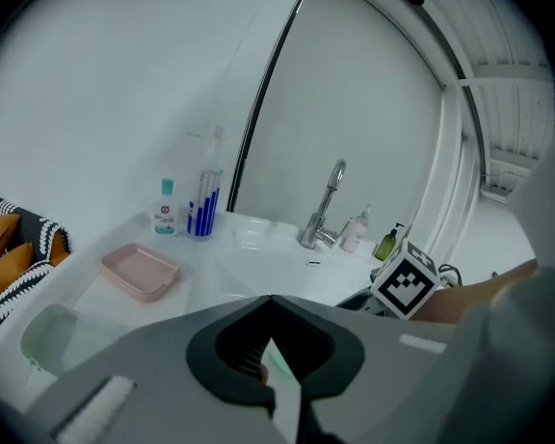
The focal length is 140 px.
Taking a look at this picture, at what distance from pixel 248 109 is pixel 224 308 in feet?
1.43

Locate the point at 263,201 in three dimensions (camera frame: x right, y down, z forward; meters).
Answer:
(-0.058, -0.084, 0.595)

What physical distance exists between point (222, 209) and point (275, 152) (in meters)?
0.32

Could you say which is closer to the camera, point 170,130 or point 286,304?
point 286,304

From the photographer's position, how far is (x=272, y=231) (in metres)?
0.44

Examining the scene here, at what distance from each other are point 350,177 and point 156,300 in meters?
0.82

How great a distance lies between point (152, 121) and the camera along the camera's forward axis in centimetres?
26.2

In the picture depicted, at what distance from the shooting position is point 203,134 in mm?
319

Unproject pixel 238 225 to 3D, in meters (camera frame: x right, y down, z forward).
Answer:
(-0.111, 0.011, 0.404)

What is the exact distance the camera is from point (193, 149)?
1.066ft

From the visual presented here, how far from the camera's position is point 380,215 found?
0.84 m

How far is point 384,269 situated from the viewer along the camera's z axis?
16.3cm

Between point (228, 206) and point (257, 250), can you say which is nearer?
point (257, 250)

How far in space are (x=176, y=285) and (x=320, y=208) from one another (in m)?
0.39

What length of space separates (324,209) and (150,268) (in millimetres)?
423

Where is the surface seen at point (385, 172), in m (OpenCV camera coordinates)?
(0.656, -0.299, 0.749)

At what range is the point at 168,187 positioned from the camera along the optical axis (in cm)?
25.1

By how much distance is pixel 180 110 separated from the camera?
27.7 cm

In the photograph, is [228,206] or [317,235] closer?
[317,235]

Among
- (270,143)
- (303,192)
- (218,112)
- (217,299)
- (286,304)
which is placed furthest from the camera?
(303,192)

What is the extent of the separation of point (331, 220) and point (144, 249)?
74.5 cm

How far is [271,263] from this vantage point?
0.36 m

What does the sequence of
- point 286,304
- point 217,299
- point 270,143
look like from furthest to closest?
point 270,143, point 217,299, point 286,304
